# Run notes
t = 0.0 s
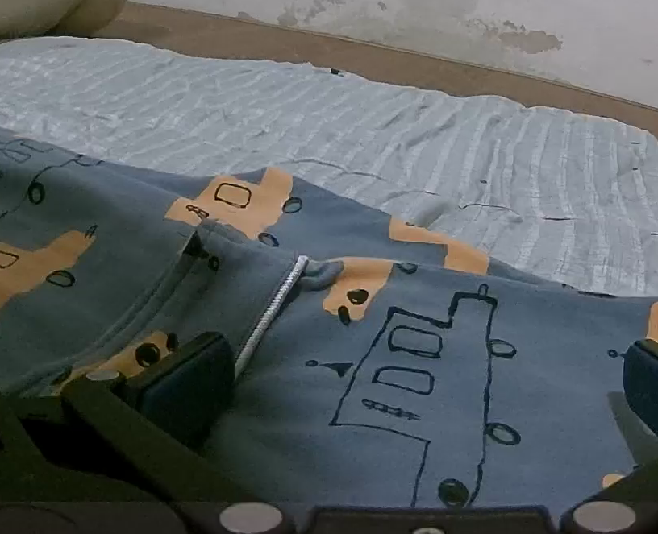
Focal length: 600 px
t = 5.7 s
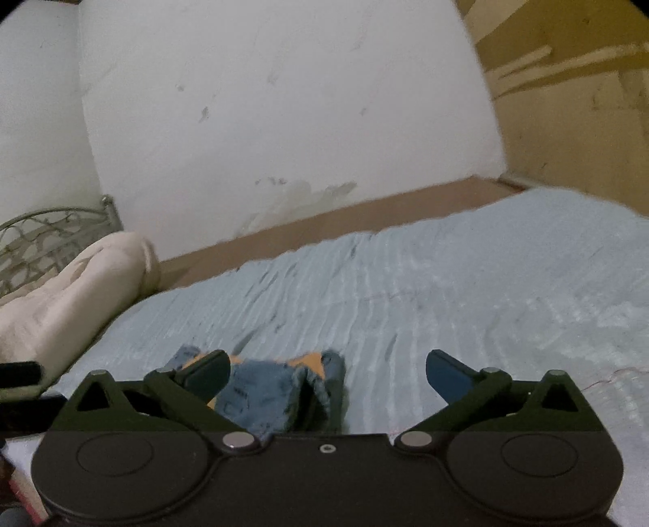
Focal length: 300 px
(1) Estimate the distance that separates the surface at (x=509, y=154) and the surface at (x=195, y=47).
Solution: Just about 66.3 inches.
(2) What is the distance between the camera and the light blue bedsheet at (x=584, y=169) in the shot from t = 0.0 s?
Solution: Roughly 15.8 inches.
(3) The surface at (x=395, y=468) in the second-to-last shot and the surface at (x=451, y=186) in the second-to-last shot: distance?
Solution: They're about 10.0 inches apart.
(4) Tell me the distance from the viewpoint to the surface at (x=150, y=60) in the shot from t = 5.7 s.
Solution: That's 47.2 inches.
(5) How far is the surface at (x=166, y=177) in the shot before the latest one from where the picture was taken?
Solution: The camera is 11.0 inches from the surface at (x=166, y=177) in the shot before the latest one.
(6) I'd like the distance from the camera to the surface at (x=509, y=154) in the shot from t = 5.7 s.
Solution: Somewhere near 44.0 inches.
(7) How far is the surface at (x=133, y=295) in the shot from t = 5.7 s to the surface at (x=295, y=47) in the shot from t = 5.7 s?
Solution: Estimated: 50.9 inches.
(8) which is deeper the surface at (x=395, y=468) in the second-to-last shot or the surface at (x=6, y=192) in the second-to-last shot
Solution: It would be the surface at (x=6, y=192) in the second-to-last shot.
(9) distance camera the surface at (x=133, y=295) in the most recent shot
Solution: Its depth is about 34.3 inches.
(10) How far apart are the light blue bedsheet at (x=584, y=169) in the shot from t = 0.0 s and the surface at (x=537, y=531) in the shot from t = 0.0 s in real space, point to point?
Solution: Somewhere around 15.5 inches.
